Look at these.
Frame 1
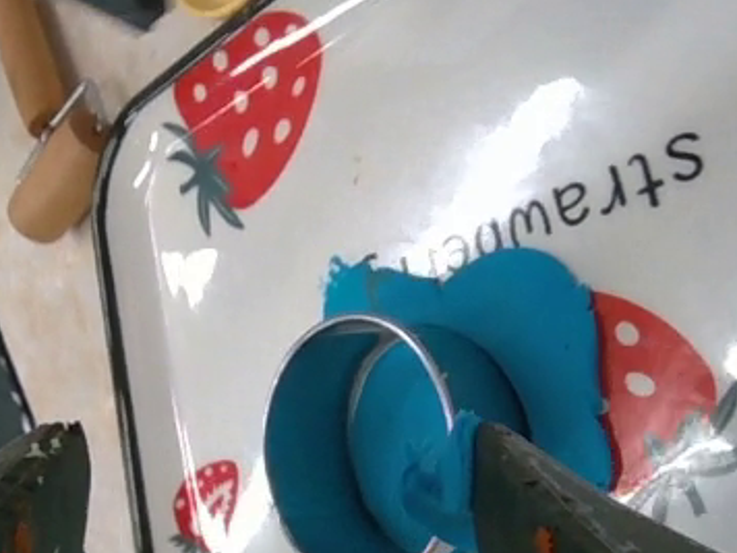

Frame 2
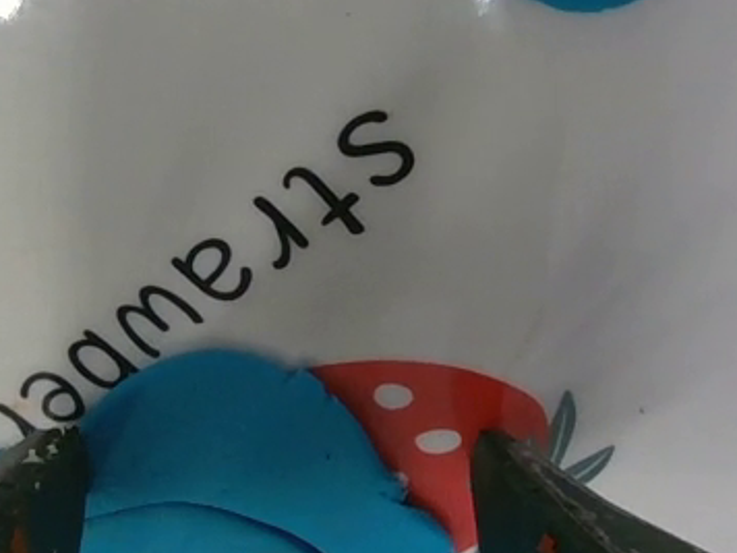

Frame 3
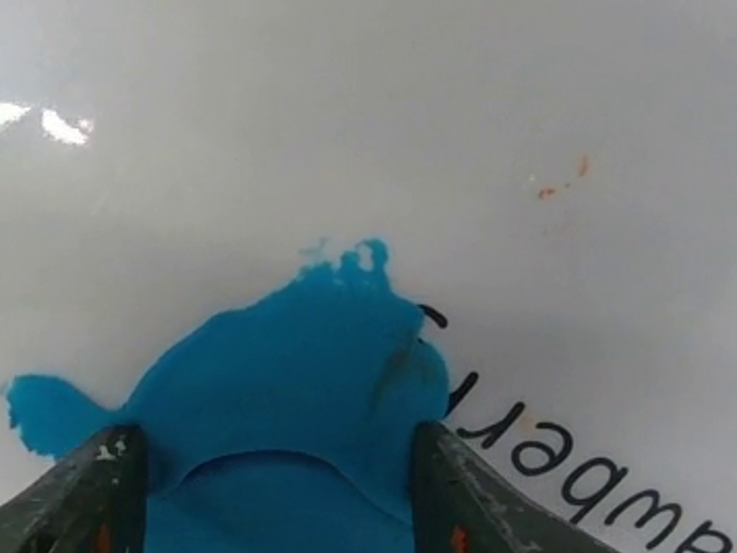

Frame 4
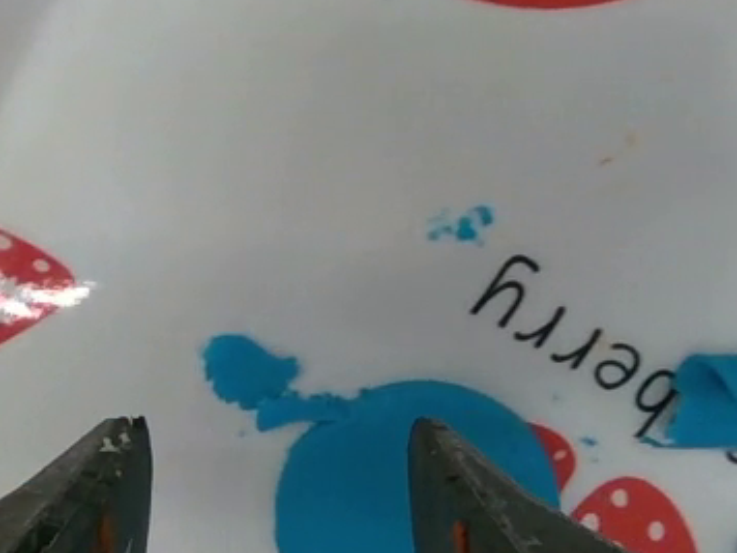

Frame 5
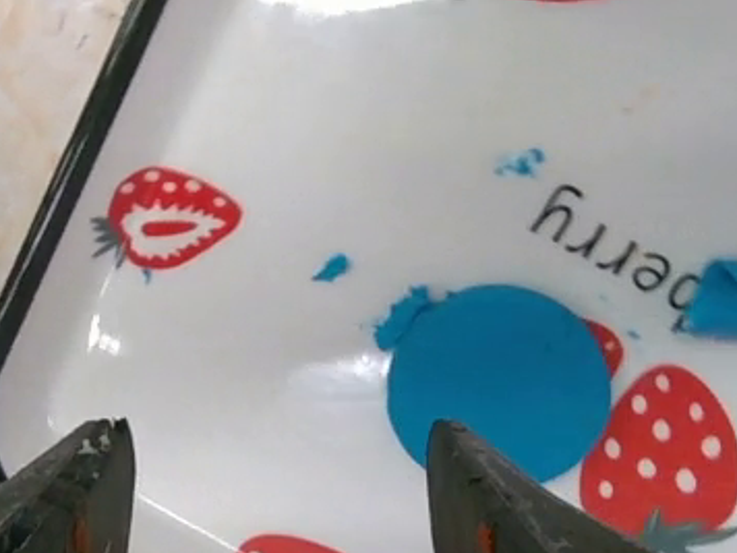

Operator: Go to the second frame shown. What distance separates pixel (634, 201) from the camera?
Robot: Roughly 127 millimetres
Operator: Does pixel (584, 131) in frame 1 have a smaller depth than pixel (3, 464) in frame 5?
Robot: Yes
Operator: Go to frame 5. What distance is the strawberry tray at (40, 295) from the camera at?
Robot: Roughly 268 millimetres
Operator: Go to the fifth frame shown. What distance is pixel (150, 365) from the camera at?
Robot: Roughly 271 millimetres
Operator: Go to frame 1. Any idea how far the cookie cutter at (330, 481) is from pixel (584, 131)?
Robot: Roughly 122 millimetres
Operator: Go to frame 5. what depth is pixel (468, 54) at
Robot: Roughly 249 millimetres
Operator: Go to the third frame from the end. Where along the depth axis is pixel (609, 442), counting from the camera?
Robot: Roughly 153 millimetres
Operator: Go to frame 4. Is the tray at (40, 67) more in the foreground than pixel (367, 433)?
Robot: Yes
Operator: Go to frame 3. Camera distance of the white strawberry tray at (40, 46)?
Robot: Roughly 122 millimetres
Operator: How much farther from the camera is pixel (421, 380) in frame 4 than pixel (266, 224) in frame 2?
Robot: 67 millimetres
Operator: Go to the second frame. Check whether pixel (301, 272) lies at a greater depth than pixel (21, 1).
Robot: Yes
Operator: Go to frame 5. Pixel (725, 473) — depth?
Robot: Roughly 267 millimetres
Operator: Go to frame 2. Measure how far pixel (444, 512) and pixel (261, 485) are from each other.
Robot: Roughly 33 millimetres
